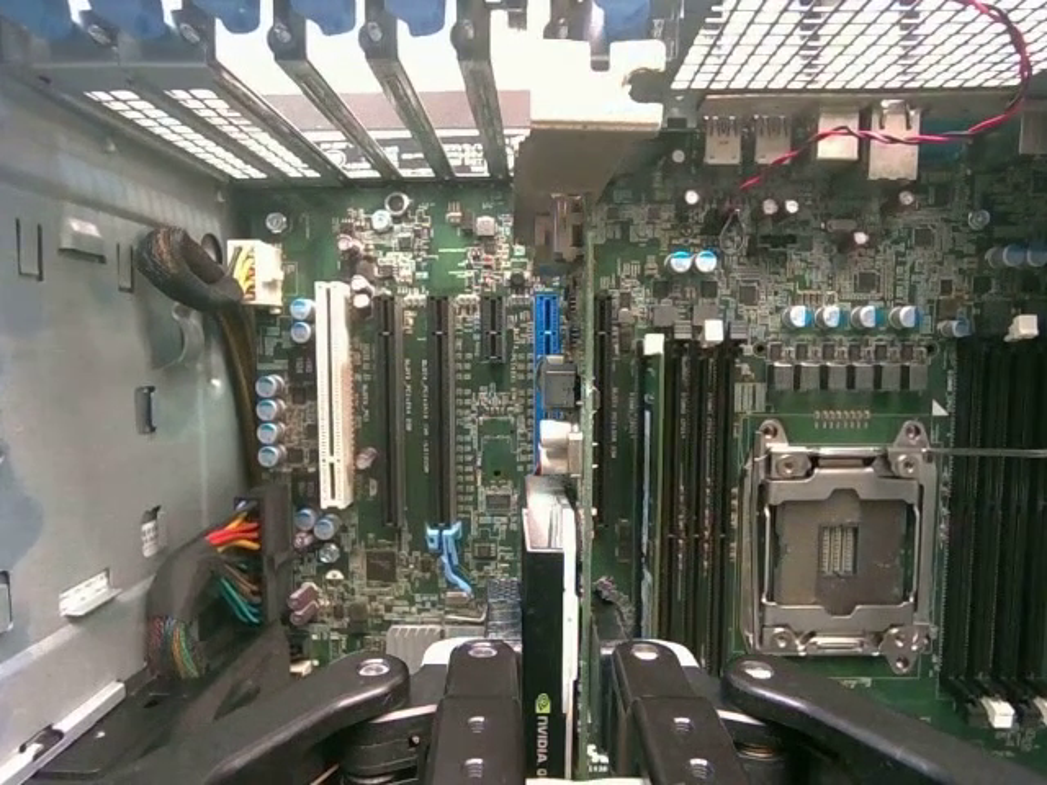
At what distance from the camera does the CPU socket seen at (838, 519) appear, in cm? 25.2cm.
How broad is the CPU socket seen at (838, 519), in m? 0.077m.
